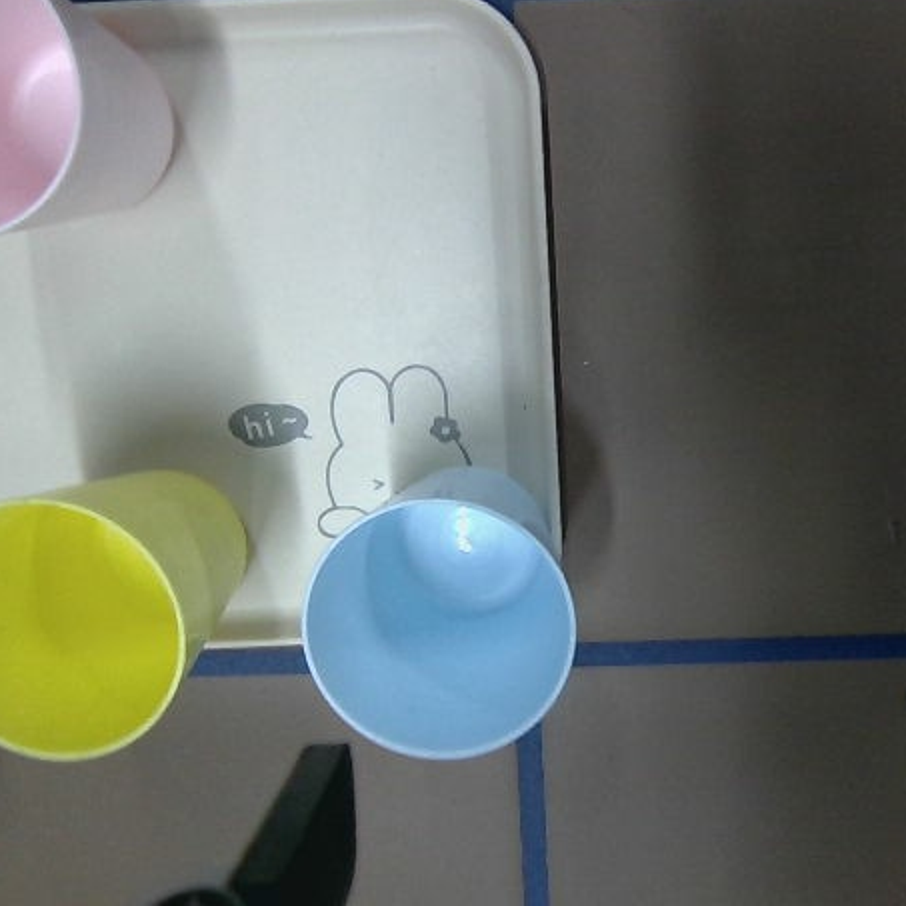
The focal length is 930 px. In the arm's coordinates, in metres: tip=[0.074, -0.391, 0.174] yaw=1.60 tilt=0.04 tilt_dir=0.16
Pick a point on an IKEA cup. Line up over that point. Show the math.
IKEA cup: at (51, 117)
Spot straight below the gripper: (607, 508)
Gap right in the picture ≈ -0.182 m
Gap up in the picture ≈ 0.141 m
Picture right, in the arm's axes = (cos(yaw), sin(yaw)) = (cos(1.60), sin(1.60)) = (-0.029, 1.000)
Picture up, in the arm's axes = (-sin(yaw), cos(yaw)) = (-1.000, -0.029)
Move = gap right × picture right + gap up × picture up = -0.182 × (-0.029, 1.000) + 0.141 × (-1.000, -0.029) = (-0.136, -0.186) m
New position = tip + move = (0.074, -0.391) + (-0.136, -0.186) = (-0.062, -0.577) m
Distance to move = √((-0.136)² + (-0.186)²) = 0.230 m
Lined up before the move (within 0.02 m)? 0.230 ≥ 0.02, so no
